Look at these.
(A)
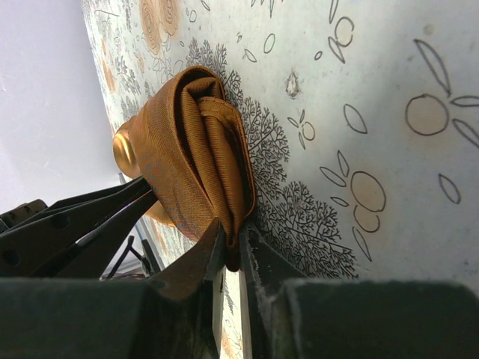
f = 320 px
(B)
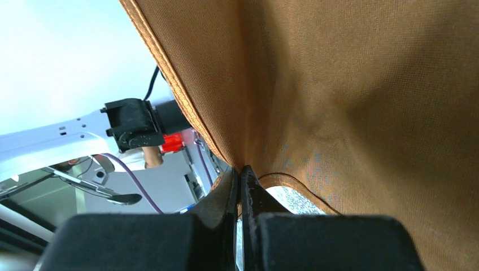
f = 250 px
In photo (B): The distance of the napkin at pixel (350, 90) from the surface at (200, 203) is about 0.08m.
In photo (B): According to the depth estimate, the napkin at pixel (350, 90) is 0.11m from the camera.
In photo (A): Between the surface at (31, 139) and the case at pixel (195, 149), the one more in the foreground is the case at pixel (195, 149).
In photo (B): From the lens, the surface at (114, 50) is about 0.63m away.
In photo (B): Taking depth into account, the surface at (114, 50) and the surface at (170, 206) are 1.88m apart.
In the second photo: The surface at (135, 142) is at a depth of 0.42m.
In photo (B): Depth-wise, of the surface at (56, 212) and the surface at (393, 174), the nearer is the surface at (393, 174).
